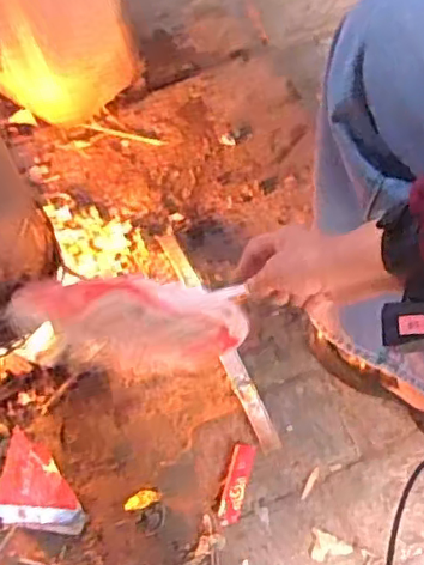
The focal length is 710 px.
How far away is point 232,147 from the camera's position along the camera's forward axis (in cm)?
103.6

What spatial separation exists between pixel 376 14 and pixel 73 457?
0.578 metres

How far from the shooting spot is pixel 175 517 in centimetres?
78.7

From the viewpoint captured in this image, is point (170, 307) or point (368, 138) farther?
point (170, 307)

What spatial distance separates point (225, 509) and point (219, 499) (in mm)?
13

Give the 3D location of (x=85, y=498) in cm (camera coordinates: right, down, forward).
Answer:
(-14.1, 24.6, 80.6)

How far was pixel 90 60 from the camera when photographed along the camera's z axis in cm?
104.0

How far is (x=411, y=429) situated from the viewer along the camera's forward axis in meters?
0.802

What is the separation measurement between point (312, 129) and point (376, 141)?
497 mm

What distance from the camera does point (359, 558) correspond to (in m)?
0.743

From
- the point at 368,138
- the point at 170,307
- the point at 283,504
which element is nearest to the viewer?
the point at 368,138

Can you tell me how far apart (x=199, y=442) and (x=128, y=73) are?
561mm

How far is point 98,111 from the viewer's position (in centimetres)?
108.4

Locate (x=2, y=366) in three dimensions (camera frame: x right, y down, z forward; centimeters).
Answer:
(-24.6, 10.4, 87.9)

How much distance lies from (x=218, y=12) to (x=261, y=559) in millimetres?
841

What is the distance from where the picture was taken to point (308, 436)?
825 mm

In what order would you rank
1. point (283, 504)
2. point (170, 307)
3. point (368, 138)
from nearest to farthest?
1. point (368, 138)
2. point (170, 307)
3. point (283, 504)

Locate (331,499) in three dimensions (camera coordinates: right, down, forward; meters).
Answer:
(0.135, 0.247, 0.776)

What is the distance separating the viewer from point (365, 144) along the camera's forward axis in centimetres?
54.4

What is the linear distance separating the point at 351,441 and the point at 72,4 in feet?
2.148

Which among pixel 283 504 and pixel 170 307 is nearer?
pixel 170 307

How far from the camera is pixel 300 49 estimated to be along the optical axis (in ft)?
3.653
